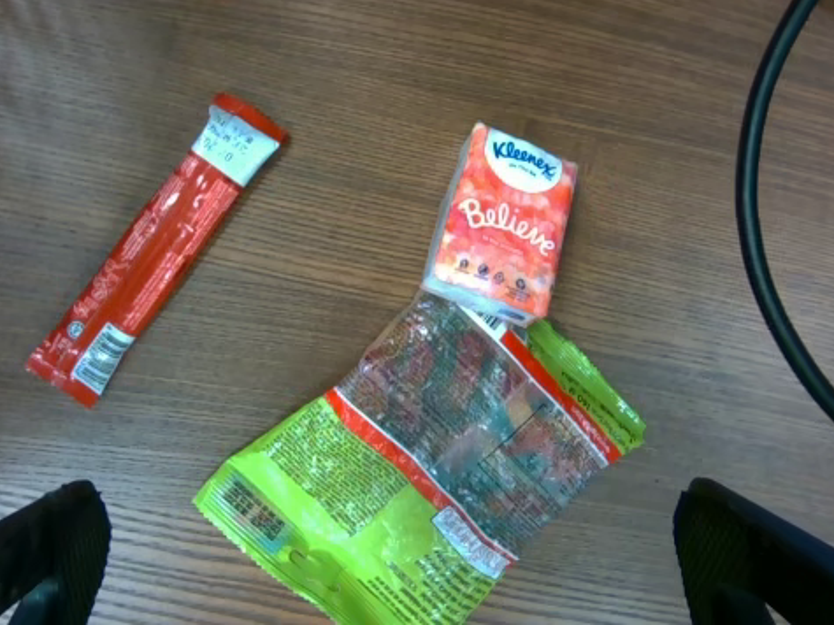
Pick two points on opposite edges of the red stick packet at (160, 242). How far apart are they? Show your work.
Real size ~ 15.1 cm
Endpoints: (58, 386), (255, 111)
Size in the image = sqrt((255 - 58)**2 + (386 - 111)**2) = 338 px
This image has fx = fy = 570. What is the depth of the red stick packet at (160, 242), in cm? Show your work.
Distance from the camera = focal length * real size / size in the image = 570 * 15.1 / 338 = 25.5 cm
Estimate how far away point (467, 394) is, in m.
0.258
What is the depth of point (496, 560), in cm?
26.9
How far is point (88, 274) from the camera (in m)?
0.255
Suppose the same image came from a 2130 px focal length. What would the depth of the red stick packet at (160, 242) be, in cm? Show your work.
Distance from the camera = focal length * real size / size in the image = 2130 * 15.1 / 338 = 95.2 cm
